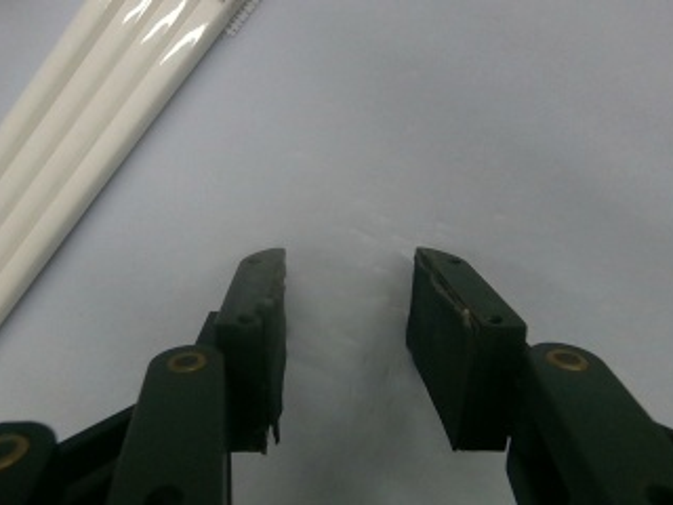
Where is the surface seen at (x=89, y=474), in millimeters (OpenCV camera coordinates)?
(-33, 30, 59)

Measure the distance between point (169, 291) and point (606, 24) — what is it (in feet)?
0.43

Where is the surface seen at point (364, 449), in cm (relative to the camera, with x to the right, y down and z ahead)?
(0.7, 4.7, 10.9)

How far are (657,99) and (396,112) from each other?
6.8 centimetres

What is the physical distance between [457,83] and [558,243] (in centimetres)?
4.7

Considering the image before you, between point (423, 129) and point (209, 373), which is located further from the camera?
point (423, 129)

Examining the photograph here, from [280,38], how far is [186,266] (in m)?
0.06

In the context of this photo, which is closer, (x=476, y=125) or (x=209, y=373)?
(x=209, y=373)

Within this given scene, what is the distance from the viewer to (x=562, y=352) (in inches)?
2.79

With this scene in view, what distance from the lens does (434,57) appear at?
0.12m

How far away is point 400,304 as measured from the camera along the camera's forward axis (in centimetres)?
11.2

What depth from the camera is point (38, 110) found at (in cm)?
10.5

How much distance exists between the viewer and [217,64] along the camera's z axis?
0.11 meters

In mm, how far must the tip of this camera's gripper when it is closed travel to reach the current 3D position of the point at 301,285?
10

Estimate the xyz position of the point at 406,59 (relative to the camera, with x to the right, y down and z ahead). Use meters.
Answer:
(0.018, -0.049, 0.117)

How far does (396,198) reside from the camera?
0.374 feet

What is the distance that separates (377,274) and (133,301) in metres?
0.06

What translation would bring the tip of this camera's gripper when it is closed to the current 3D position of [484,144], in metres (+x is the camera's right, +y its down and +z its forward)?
(0.036, -0.034, 0.004)

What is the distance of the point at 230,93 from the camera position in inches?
4.40

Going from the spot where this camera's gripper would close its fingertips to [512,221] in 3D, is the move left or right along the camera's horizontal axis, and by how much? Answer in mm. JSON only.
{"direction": "right", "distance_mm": 42}

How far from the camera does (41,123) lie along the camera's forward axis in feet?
0.34

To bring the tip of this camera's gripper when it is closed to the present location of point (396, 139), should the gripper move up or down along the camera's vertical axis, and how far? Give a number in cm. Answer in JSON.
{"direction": "up", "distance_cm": 3.5}

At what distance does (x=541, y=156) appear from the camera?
11.8 centimetres

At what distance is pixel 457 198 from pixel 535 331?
0.04 m

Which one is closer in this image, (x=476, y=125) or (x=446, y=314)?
(x=446, y=314)
